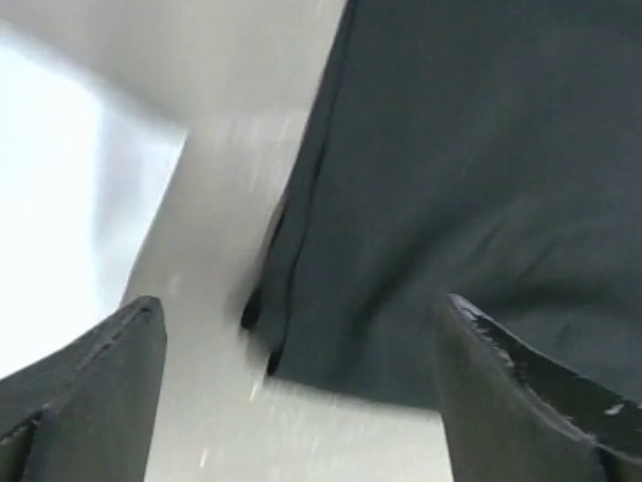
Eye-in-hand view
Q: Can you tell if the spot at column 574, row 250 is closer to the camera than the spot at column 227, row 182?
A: No
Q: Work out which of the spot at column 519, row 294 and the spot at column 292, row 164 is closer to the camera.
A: spot at column 292, row 164
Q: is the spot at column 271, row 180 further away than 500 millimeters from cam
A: No
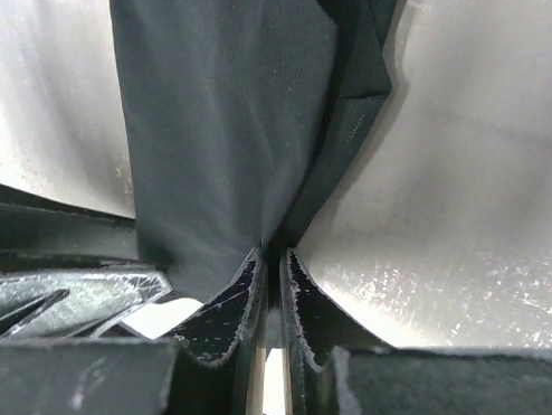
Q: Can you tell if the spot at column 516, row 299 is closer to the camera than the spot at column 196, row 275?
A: Yes
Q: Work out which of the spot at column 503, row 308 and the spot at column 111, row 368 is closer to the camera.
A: spot at column 111, row 368
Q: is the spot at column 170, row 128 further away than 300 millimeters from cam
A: No
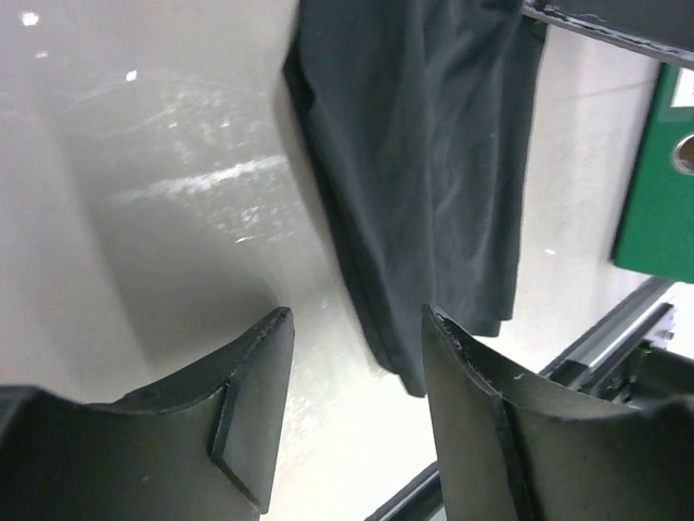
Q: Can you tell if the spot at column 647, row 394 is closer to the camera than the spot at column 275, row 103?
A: No
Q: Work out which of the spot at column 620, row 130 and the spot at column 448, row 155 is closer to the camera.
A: spot at column 448, row 155
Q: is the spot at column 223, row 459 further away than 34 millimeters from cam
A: Yes
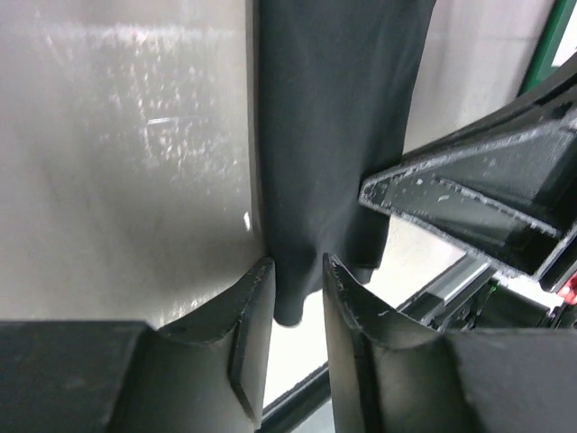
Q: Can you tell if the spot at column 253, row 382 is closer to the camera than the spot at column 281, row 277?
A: Yes
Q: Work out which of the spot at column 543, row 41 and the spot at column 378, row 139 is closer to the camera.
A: spot at column 378, row 139
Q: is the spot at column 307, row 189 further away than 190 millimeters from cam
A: No
